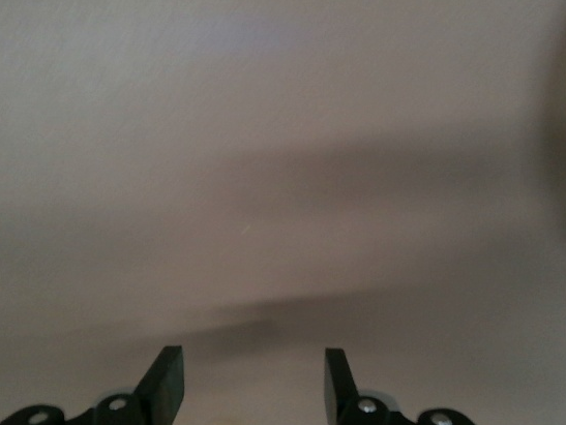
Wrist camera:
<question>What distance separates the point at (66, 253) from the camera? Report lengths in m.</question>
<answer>I'd estimate 0.198 meters.</answer>
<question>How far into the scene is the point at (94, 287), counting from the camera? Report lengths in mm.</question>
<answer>203 millimeters or so.</answer>
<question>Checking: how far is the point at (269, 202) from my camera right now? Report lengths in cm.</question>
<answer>The depth is 19.0 centimeters.</answer>
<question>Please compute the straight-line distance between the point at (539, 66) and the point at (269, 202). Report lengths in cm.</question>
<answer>Somewhere around 13.1 centimeters.</answer>
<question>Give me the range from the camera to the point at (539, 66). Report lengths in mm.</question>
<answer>The depth is 172 millimeters.</answer>
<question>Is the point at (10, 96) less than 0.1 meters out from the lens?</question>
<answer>No</answer>
